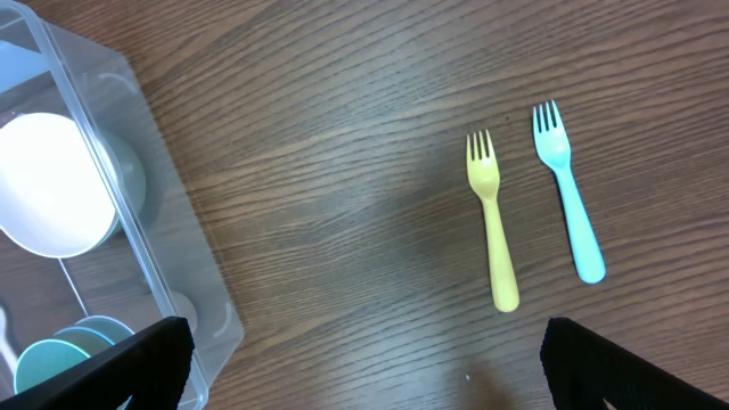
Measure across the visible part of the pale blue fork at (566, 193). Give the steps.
True size ≈ 15.7 cm
Edge pixels: (540, 103), (593, 283)
Size in the image = √((593 - 540)² + (283 - 103)²) = 188 px
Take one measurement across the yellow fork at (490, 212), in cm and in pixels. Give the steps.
True size ≈ 15.8 cm
Edge pixels: (475, 133), (510, 311)
Size in the image = √((510 - 475)² + (311 - 133)²) = 181 px
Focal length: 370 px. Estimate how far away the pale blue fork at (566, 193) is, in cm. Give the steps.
Distance = focal length × true size / size in the image = 370 × 15.7 / 188 = 30.9 cm
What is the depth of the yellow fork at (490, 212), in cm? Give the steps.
Distance = focal length × true size / size in the image = 370 × 15.8 / 181 = 32.3 cm
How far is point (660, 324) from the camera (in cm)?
31.7
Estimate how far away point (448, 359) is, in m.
0.346
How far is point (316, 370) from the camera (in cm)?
36.4
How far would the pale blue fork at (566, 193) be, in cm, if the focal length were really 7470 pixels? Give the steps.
Distance = focal length × true size / size in the image = 7470 × 15.7 / 188 = 623.8 cm
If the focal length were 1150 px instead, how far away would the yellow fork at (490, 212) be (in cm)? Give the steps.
Distance = focal length × true size / size in the image = 1150 × 15.8 / 181 = 100.4 cm
